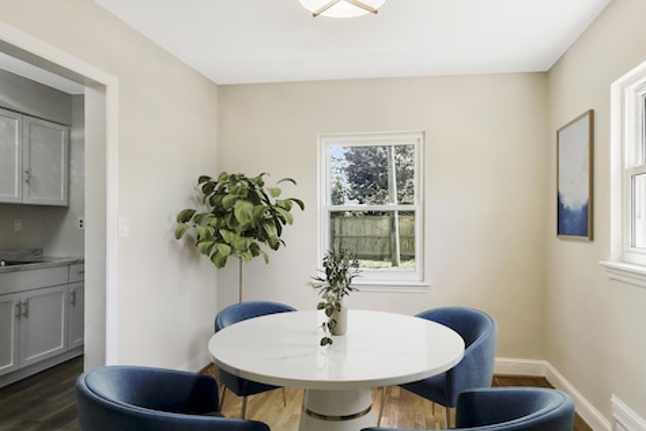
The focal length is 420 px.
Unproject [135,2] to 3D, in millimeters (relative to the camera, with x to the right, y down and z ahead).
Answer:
(-1051, -1203, 2453)

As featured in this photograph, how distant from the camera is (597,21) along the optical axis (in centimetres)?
241

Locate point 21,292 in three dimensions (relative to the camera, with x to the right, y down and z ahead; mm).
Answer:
(-2296, 597, 3325)

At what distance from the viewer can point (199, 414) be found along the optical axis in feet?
5.65

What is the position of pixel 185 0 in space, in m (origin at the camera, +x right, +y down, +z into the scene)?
(-0.76, -1.20, 2.42)

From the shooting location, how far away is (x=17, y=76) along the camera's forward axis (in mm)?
3738

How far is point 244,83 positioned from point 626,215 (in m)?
3.13

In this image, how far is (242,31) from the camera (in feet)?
9.16

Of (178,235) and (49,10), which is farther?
(178,235)

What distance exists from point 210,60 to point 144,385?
251 cm

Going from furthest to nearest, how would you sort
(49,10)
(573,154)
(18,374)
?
(18,374), (573,154), (49,10)

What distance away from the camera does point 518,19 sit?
2487 millimetres

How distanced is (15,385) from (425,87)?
13.0ft

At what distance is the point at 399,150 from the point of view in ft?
11.9

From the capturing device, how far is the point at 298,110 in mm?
3732

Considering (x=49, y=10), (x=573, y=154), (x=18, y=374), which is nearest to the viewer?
(x=49, y=10)

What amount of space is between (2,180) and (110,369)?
2863mm

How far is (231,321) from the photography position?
241 centimetres

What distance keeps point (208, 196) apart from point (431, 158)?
1.93 m

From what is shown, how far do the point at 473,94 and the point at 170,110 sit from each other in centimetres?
240

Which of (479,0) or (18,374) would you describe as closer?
(479,0)

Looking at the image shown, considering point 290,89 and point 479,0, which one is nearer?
point 479,0

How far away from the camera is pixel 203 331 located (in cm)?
364
